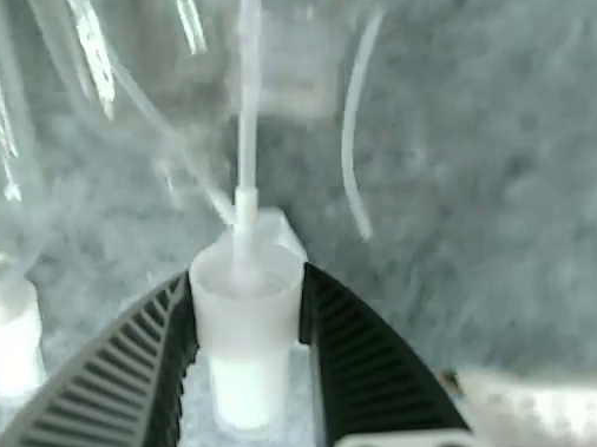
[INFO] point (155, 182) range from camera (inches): 6
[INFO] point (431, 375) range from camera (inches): 4
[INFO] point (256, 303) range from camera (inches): 4
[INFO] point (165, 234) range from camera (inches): 6
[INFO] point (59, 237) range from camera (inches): 6
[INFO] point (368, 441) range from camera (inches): 3
